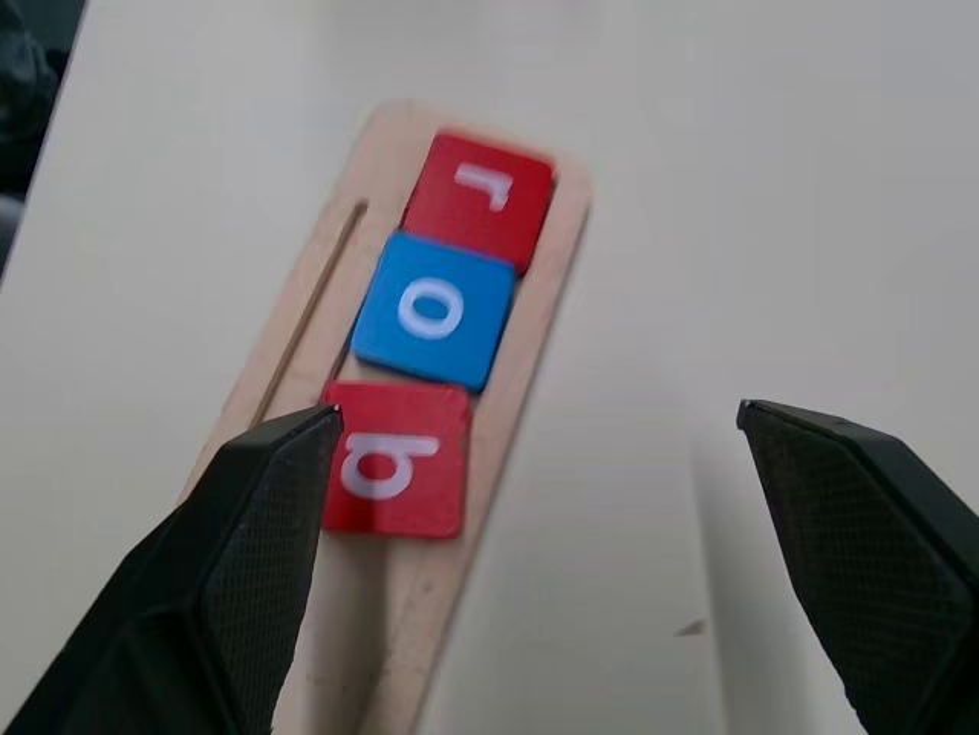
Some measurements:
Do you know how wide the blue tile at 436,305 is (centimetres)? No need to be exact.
Close to 3 cm.

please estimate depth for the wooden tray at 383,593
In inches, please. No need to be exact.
Somewhere near 5 in.

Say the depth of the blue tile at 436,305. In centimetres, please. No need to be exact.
The camera is 14 cm from the blue tile at 436,305.

